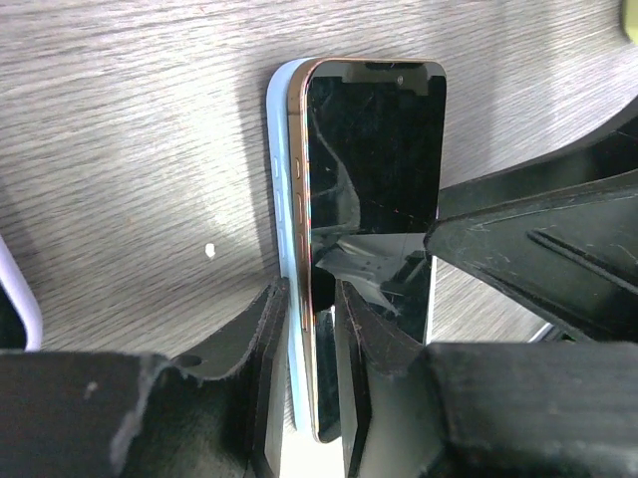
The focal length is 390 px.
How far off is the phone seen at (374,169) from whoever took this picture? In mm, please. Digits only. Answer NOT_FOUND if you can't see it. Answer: 143
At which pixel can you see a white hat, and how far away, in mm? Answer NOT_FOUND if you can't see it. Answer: NOT_FOUND
